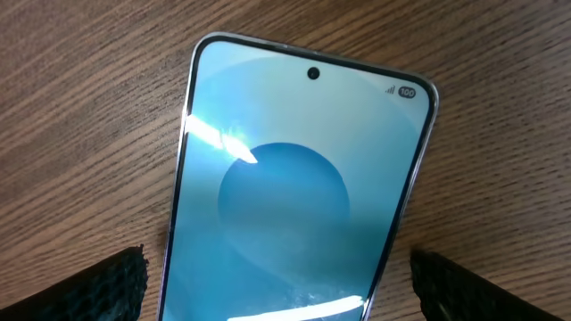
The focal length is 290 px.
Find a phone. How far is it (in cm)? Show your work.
Location: (308, 121)
Opposite edges: (176, 173), (402, 211)
Apparent size = sqrt((402 - 176)^2 + (211 - 173)^2) = 229 px
Actual size ≈ 7.6 cm
Distance from the camera = focal length * actual size / apparent size = 290 * 7.6 / 229 = 9.6 cm
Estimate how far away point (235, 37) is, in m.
0.088
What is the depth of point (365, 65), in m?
0.086
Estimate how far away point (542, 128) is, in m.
0.088
